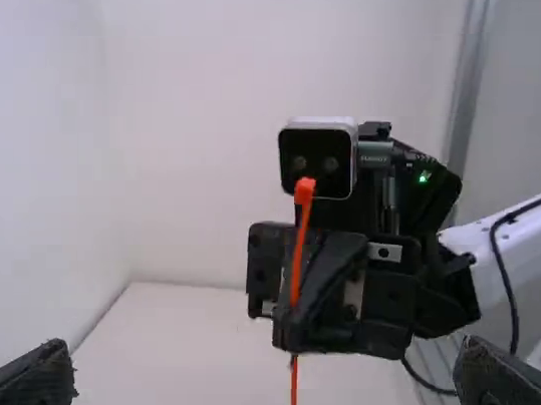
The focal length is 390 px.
<question>How far does the camera sit from pixel (364, 130), in inches?</question>
<answer>about 9.1 in</answer>
<question>Pixel (441, 105) is less than 50 in from camera, true? Yes or no?</question>
<answer>yes</answer>
<question>66 in: is pixel (361, 396) farther than that from the camera? Yes or no?</question>
<answer>no</answer>
<question>What is the depth value of pixel (476, 191), in inches?</question>
<answer>about 35.2 in</answer>
<question>How far from pixel (395, 302) is pixel (364, 130), in inches?</question>
<answer>about 3.9 in</answer>
<question>how much farther is pixel (161, 124) compared to pixel (395, 302)
(Unit: inches)</question>
<answer>about 27.6 in</answer>
